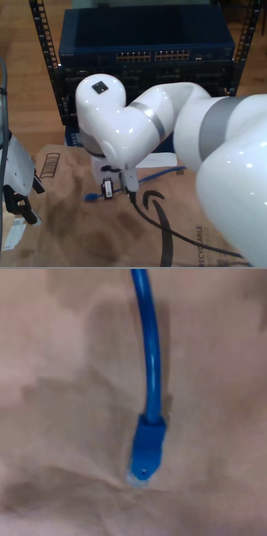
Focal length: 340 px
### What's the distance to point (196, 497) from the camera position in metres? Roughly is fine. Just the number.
0.23

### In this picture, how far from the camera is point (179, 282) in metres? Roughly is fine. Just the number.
0.18

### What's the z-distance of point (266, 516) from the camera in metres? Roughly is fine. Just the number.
0.23

